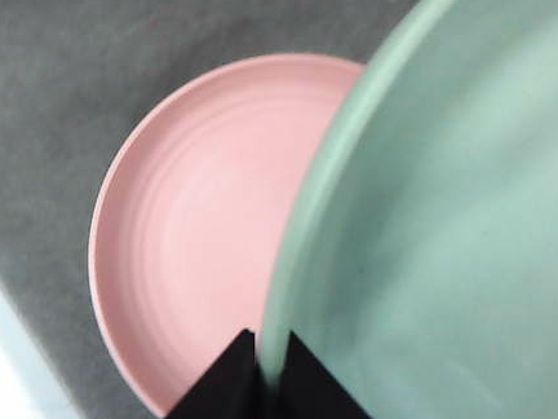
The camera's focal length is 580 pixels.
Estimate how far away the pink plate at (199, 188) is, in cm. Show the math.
True span ~ 17.0 cm
Opposite edges: (130, 385), (259, 58)
Span in pixels = sqrt((259 - 130)**2 + (385 - 58)**2) = 352 px
Depth = focal length * true span / span in pixels = 580 * 17.0 / 352 = 28.0 cm
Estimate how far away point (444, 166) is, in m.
0.130
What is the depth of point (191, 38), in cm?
33.5
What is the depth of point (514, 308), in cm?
15.5
